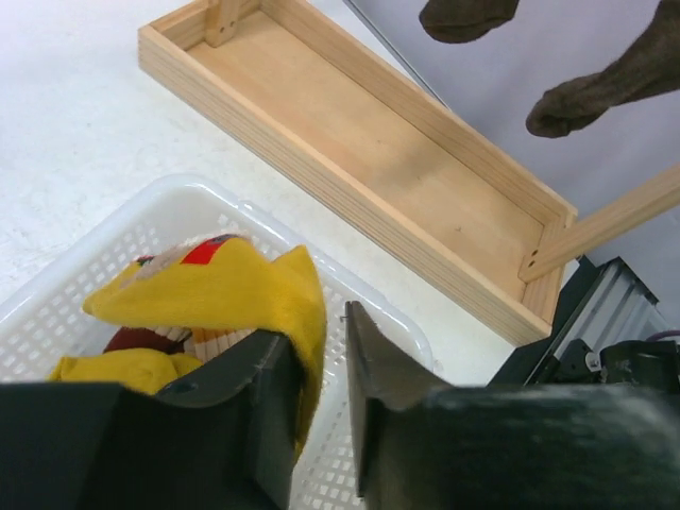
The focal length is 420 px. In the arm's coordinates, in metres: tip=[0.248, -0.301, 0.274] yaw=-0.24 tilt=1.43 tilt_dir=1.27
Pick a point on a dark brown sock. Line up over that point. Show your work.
Dark brown sock: pixel (452, 21)
Spot straight below the gripper: (323, 307)
Offset right in the image ≈ 0.084 m
Offset up in the image ≈ 0.228 m
Image right, in the arm's axes = (cos(yaw), sin(yaw)) = (cos(-0.24), sin(-0.24)) = (0.971, -0.238)
Image up, in the arm's axes = (-sin(yaw), cos(yaw)) = (0.238, 0.971)
Move = offset right × image right + offset up × image up = 0.084 × (0.971, -0.238) + 0.228 × (0.238, 0.971) = (0.136, 0.201) m
New position = tip + move = (0.248, -0.301) + (0.136, 0.201) = (0.384, -0.100) m
Length of the move = √(0.136² + 0.201²) = 0.243 m
Lined up to begin with (within 0.02 m)? 0.243 ≥ 0.02, so no
